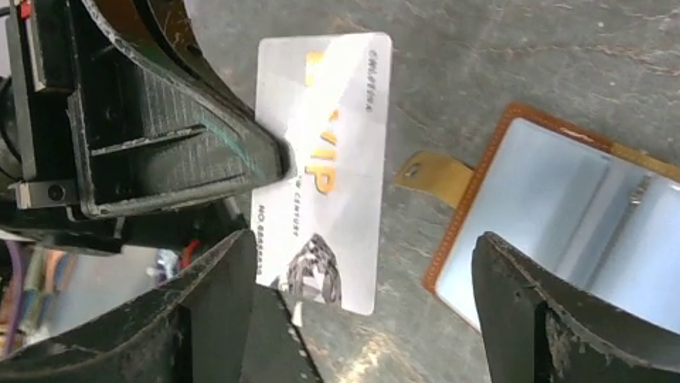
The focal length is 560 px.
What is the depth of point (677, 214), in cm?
19.8
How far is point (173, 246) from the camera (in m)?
0.471
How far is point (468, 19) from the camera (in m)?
0.306
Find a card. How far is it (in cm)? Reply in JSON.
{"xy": [320, 84], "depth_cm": 17.6}
